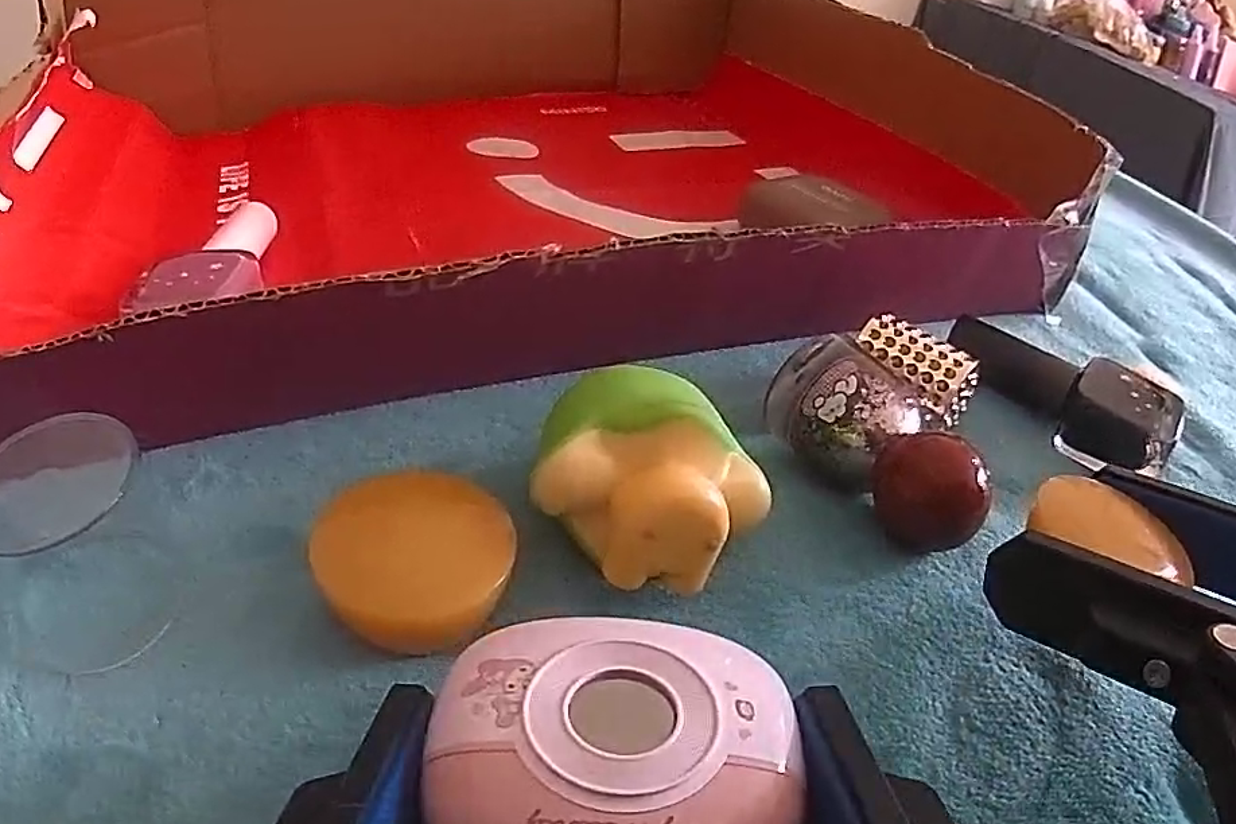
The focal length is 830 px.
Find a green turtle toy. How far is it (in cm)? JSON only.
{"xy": [642, 470], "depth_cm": 14.7}
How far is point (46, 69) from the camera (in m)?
0.25
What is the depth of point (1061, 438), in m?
0.21
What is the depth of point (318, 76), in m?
0.35
